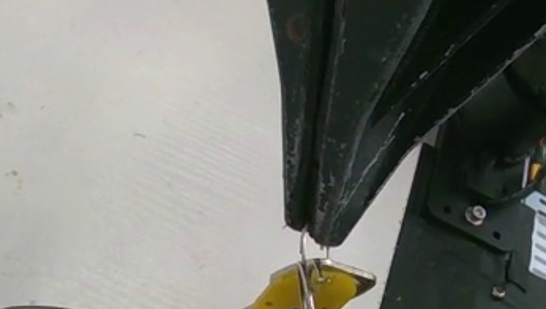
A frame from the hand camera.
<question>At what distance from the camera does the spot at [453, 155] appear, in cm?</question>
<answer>47.2 cm</answer>
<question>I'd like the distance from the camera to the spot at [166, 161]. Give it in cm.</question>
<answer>40.0 cm</answer>
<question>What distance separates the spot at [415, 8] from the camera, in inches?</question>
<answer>4.5 in</answer>
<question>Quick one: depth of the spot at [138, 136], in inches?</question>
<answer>15.8 in</answer>
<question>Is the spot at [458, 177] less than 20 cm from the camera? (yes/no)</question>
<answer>no</answer>
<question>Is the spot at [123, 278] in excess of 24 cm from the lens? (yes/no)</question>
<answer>yes</answer>
